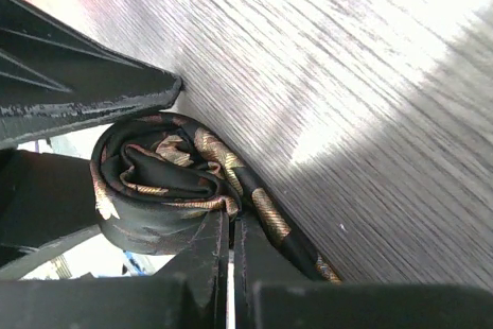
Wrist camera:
required lateral move for the fabric at <162, 170> ... Left.
forward distance from fingertips along the gripper's axis to the fabric at <162, 170> ... 0.8 centimetres.
